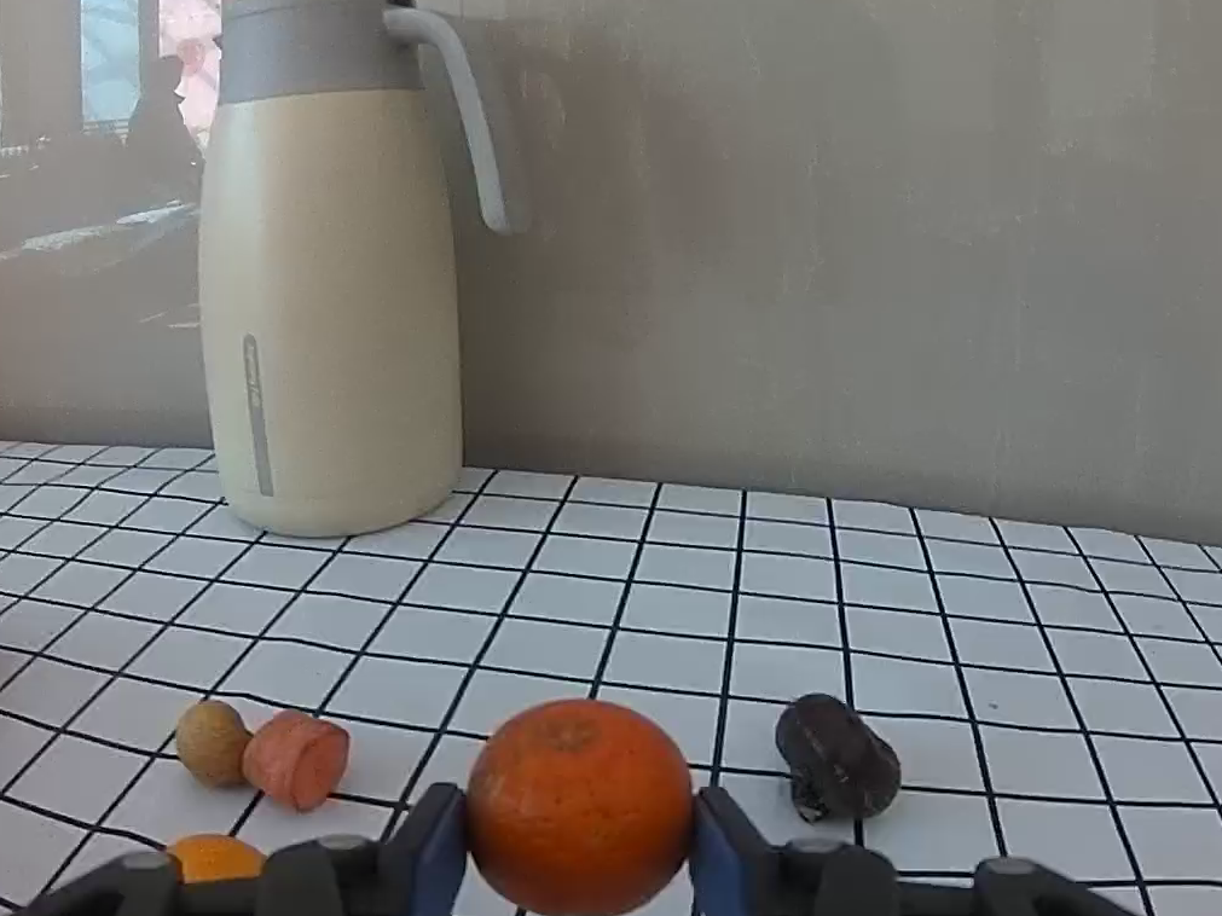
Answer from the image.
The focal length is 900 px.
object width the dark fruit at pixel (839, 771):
3.0cm.
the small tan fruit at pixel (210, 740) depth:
26.4cm.
